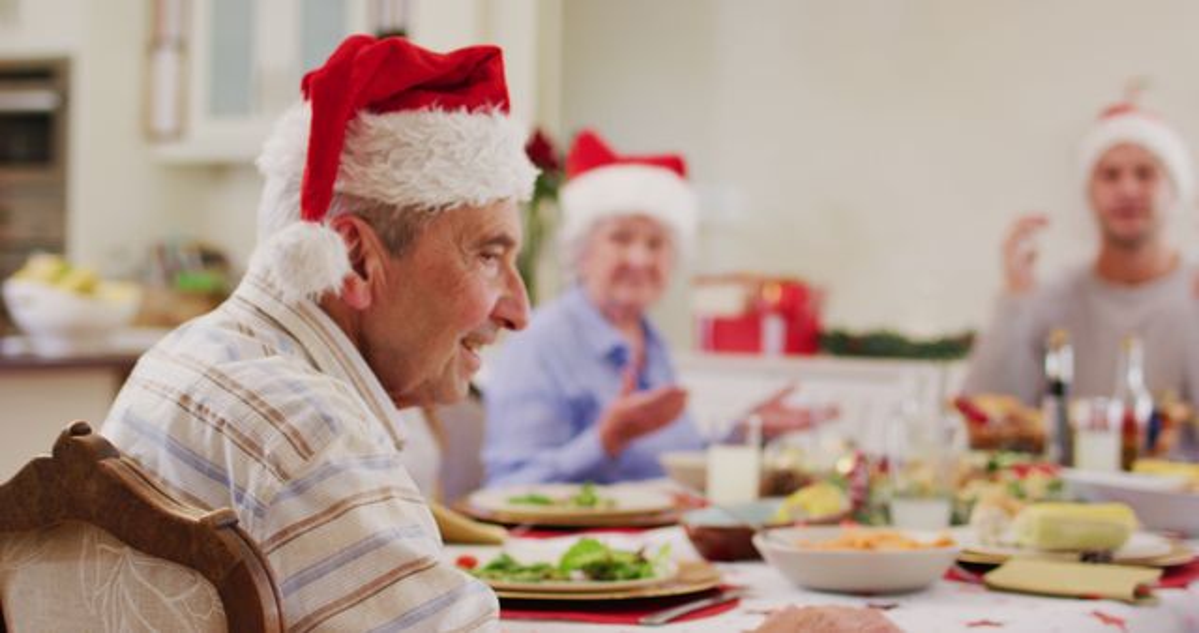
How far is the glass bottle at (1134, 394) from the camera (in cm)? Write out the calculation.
Edges: (1127, 335), (1137, 459)
Physical size ≈ 22.5 cm
Apparent size = √((1137 − 1127)² + (459 − 335)²) = 124 px
Focal length ≈ 1440 px
Distance = focal length × physical size / apparent size = 1440 × 22.5 / 124 = 261.3 cm
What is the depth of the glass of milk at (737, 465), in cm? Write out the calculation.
Edges: (750, 415), (749, 502)
Physical size ≈ 13.3 cm
Apparent size = √((750 − 749)² + (502 − 415)²) = 87 px
Distance = focal length × physical size / apparent size = 1440 × 13.3 / 87 = 220.1 cm
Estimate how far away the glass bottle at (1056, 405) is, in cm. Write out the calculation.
Edges: (1059, 328), (1056, 463)
Physical size ≈ 24.6 cm
Apparent size = √((1059 − 1056)² + (463 − 328)²) = 135 px
Distance = focal length × physical size / apparent size = 1440 × 24.6 / 135 = 262.4 cm
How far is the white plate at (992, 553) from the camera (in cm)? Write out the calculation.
Edges: (958, 545), (1195, 550)
Physical size ≈ 27.2 cm
Apparent size = √((1195 − 958)² + (550 − 545)²) = 237 px
Distance = focal length × physical size / apparent size = 1440 × 27.2 / 237 = 165.3 cm
